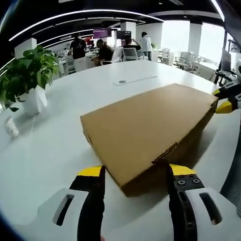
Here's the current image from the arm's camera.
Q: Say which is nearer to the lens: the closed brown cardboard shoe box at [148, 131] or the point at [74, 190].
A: The point at [74, 190].
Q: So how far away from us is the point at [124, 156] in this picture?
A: 0.104 metres.
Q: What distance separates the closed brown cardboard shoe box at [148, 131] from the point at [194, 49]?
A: 5.418 metres.
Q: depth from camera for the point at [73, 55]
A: 2.170 metres.
